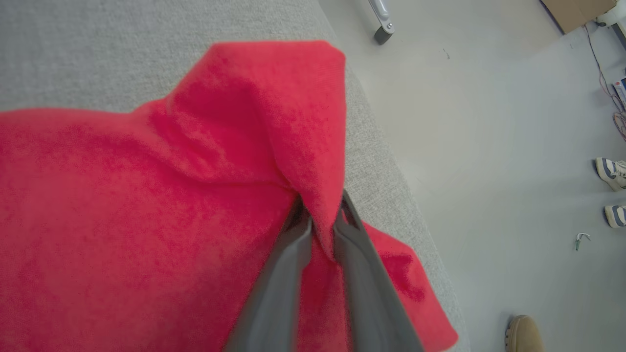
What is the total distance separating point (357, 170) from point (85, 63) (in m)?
0.165

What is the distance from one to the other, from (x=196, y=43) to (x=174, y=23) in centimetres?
1.8

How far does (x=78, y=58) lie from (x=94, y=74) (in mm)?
12

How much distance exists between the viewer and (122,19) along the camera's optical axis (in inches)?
5.15

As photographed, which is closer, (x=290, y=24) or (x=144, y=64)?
(x=144, y=64)

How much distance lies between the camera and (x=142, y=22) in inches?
5.31

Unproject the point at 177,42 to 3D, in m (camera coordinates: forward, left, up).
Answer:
(0.140, 0.079, 0.079)

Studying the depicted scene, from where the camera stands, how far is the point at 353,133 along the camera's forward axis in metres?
0.179

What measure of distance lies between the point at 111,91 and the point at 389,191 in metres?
0.178

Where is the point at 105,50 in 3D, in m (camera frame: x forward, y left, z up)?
(0.123, 0.109, 0.066)

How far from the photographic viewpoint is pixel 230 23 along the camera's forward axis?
160 millimetres

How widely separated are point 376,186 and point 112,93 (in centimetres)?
16.5

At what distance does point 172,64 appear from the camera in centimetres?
13.5

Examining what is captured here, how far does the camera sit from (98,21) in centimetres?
12.5

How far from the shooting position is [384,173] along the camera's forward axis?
0.593 ft

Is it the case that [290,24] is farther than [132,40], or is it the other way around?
[290,24]

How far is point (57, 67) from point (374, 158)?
189mm

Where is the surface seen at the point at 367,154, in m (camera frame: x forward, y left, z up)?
(0.179, -0.041, 0.016)

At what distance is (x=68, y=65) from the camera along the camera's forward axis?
0.114 metres

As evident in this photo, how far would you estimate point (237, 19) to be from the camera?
16.4 centimetres
